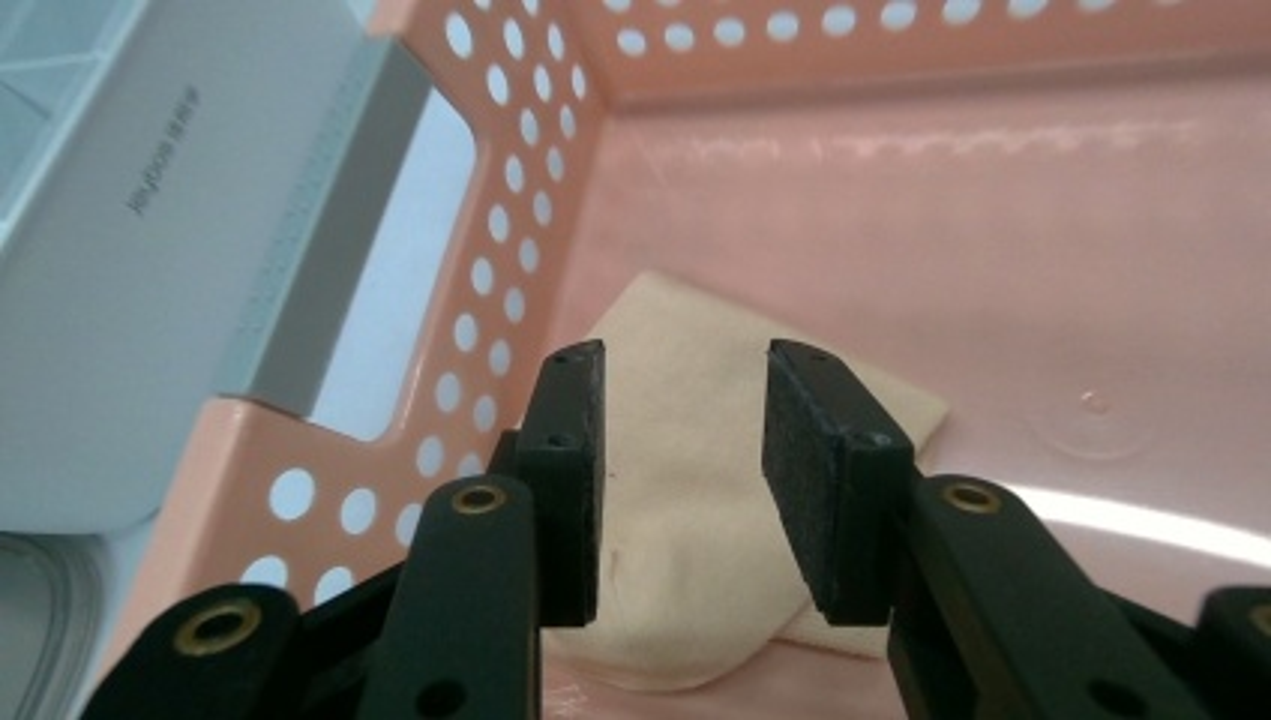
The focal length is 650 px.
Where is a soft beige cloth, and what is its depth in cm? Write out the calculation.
Position in the image: (702, 592)
Opposite edges: (708, 679), (765, 320)
Span in pixels = sqrt((765 - 708)**2 + (679 - 320)**2) = 363 px
True span ~ 8.6 cm
Depth = focal length * true span / span in pixels = 650 * 8.6 / 363 = 15.4 cm
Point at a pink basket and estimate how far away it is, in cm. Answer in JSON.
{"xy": [960, 175], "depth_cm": 17.0}
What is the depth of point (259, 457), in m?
0.108
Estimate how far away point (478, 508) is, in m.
0.069
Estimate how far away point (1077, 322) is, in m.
0.149
